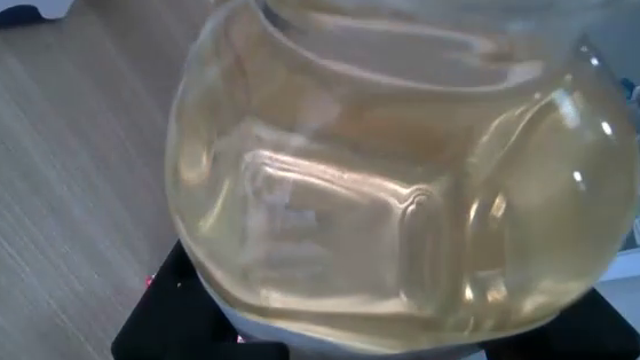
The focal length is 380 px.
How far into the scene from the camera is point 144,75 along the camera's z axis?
16.68 inches

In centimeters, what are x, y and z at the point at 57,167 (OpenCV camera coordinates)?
(-23.2, -1.1, 32.1)

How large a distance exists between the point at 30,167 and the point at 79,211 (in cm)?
5.2

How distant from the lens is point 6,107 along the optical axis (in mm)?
302

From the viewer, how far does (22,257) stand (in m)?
0.282

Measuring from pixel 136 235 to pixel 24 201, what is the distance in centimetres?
9.7

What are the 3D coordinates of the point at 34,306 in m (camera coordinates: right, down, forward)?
(-0.221, 0.098, 0.280)

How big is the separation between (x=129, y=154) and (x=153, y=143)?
3.3cm

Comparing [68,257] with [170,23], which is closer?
[68,257]

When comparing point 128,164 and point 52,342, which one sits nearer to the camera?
point 52,342

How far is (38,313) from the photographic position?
280mm

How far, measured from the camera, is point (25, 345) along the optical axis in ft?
0.882

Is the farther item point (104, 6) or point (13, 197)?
point (104, 6)

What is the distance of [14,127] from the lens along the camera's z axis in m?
0.302

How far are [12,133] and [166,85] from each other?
17.8 centimetres

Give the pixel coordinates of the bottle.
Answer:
(408, 195)

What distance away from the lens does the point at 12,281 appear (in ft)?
0.897

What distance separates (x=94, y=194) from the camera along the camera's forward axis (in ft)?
1.111
